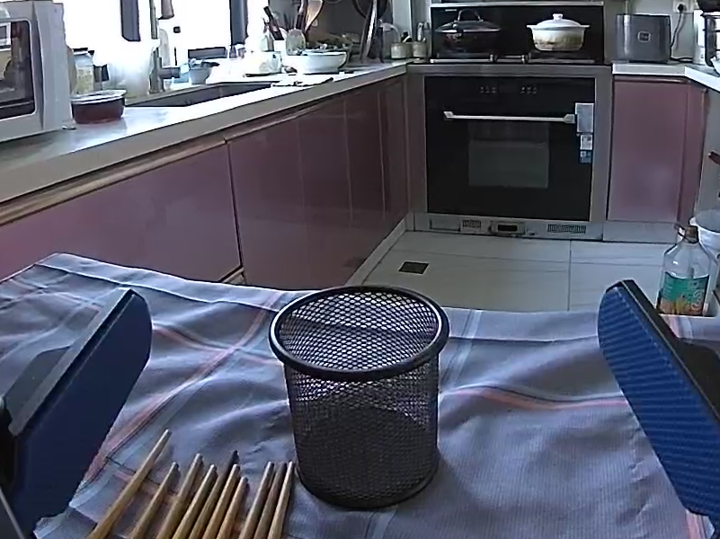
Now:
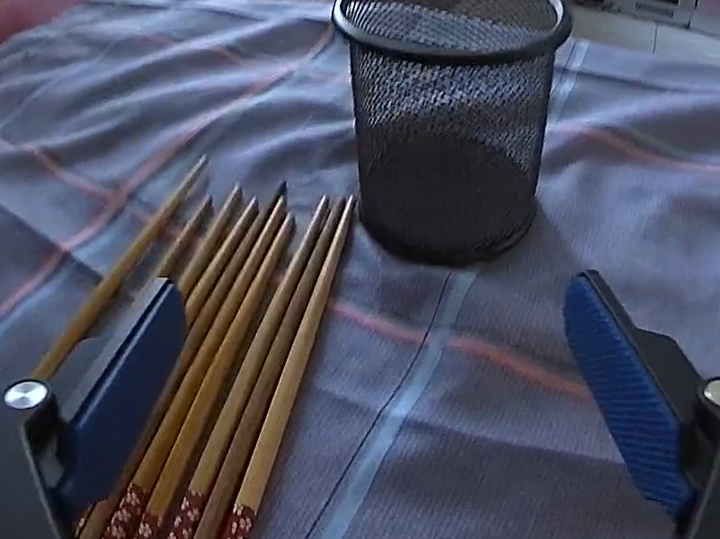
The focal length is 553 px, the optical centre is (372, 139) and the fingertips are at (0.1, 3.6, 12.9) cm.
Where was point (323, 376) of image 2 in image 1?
out of view
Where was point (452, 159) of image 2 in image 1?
[368, 427]
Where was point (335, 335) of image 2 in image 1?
out of view
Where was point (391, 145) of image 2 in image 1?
[318, 420]
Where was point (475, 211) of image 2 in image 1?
[389, 467]
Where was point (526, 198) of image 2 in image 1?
[429, 453]
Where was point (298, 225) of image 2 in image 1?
[251, 485]
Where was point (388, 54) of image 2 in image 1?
[308, 372]
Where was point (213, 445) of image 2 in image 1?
out of view
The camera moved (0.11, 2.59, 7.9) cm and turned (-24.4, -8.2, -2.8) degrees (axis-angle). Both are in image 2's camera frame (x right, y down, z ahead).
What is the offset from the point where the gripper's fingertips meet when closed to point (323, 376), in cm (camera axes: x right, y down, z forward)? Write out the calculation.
In image 1: out of view, so can't triangulate
Depth by eye ≈ 18.2 cm
Right of the camera ≈ -1.7 cm
Down from the camera ≈ 8.4 cm
From the fingertips = (right, down, depth) - fingertips = (-1.7, 8.4, 18.2) - (0.1, 3.6, 12.9) = (-1.8, 4.8, 5.3) cm
Between the fingers? no
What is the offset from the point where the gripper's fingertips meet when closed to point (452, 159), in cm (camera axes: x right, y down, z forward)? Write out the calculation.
In image 1: (368, 427)
Lens distortion: too large to triangulate
Depth by eye ≈ 19.8 cm
Right of the camera = (x - centre x) × depth / focal length = (452 - 372) × 19.8 / 553 = 2.9 cm
Down from the camera = (y - centre y) × depth / focal length = (159 - 139) × 19.8 / 553 = 0.7 cm
From the fingertips = (right, down, depth) - fingertips = (2.9, 0.7, 19.8) - (0.1, 3.6, 12.9) = (2.8, -2.9, 6.9) cm
Between the fingers? no
